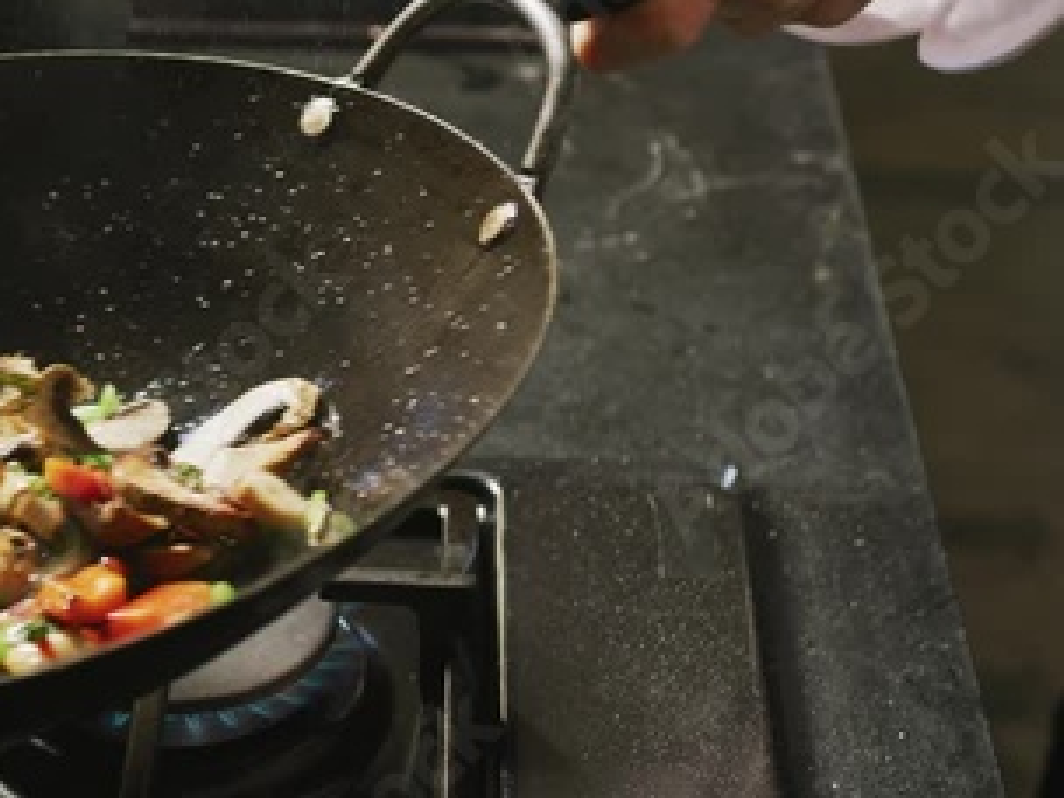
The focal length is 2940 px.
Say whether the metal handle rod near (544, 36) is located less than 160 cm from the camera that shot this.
Yep
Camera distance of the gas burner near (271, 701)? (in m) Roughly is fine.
It's 0.79 m away.
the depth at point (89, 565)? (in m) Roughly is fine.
It's roughly 0.78 m from the lens.
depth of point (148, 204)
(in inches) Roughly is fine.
Around 34 in.
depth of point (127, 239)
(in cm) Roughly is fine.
Its depth is about 87 cm.
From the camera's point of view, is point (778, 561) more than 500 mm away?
Yep
